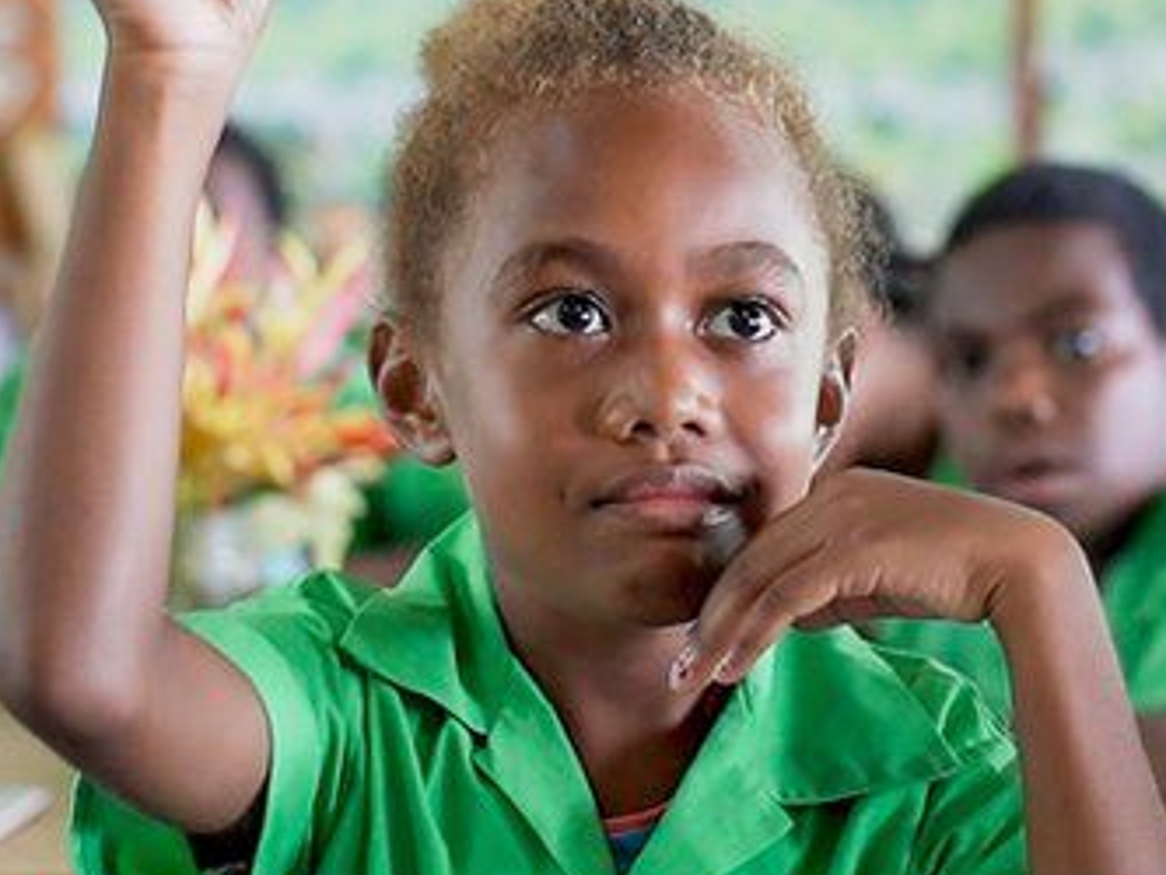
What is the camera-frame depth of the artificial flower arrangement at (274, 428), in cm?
278.5
